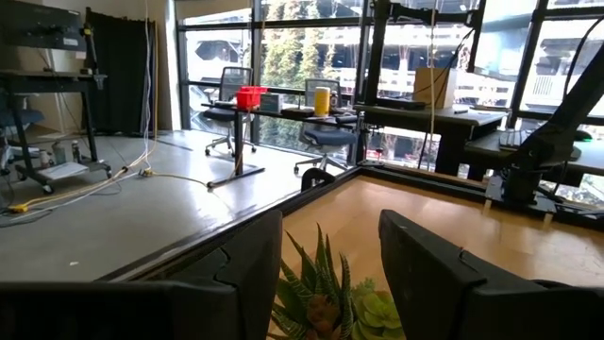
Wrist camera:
1. Between the point at (126,196) and the point at (109,66), what's the distance? Answer in m.
Approximately 2.19m
2. Between the point at (131,210) and the point at (230,35), what's the distance? Answer in m.
Approximately 2.40m
3. Between the point at (578,194) and the point at (212,272), what's the distance? Answer in m.
Approximately 0.99m
4. Which of the point at (230,35) or the point at (126,196) is the shorter distance from the camera?
The point at (126,196)
5. How far away does the point at (308,68) sit from the point where this was shot? Answer in m.
Approximately 3.23m
6. Estimate depth: the point at (109,66). Answer in m.
Approximately 3.63m
